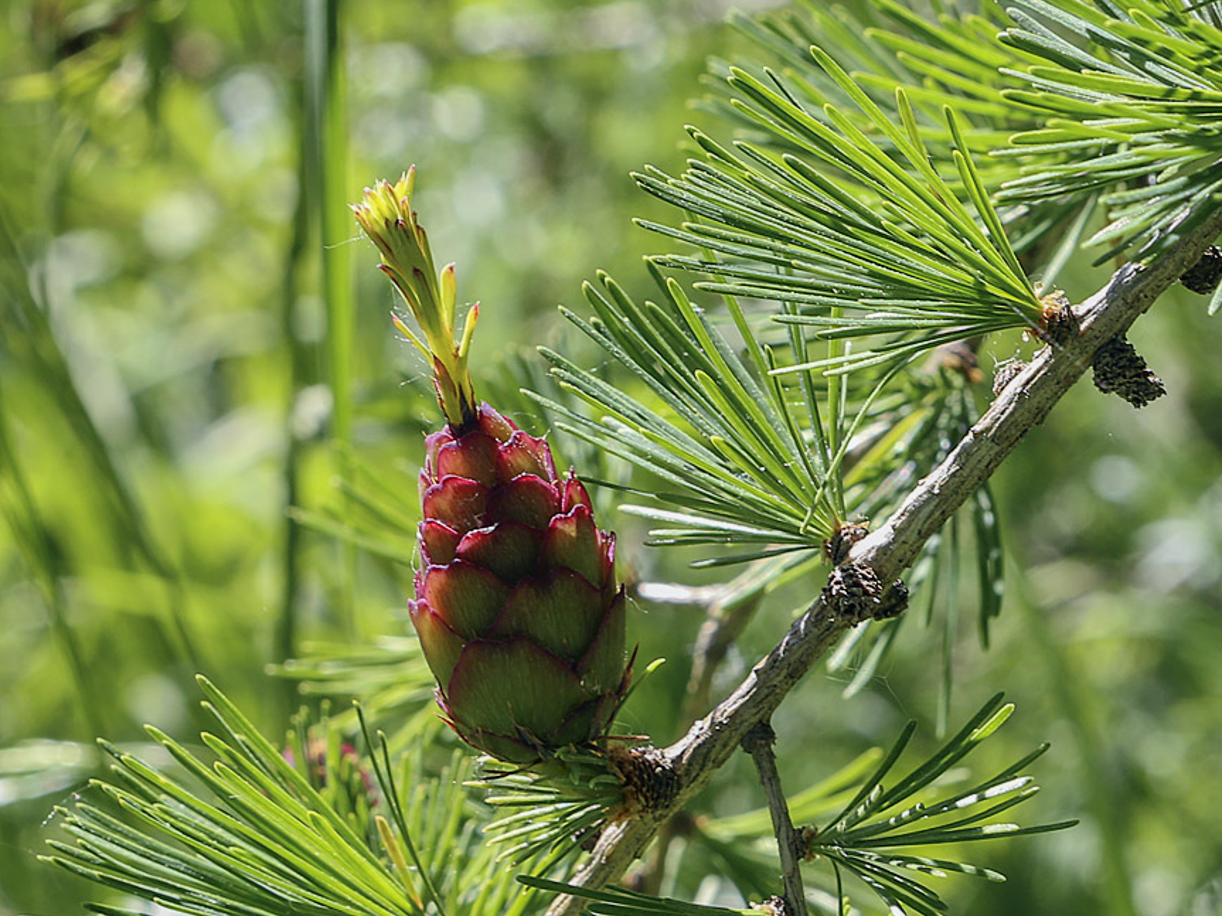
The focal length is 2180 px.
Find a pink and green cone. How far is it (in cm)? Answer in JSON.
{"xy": [499, 542], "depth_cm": 18.6}
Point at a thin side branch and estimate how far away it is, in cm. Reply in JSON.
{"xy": [800, 898], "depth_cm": 19.1}
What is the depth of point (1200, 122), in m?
0.190
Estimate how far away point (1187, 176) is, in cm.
19.3
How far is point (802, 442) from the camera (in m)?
0.198
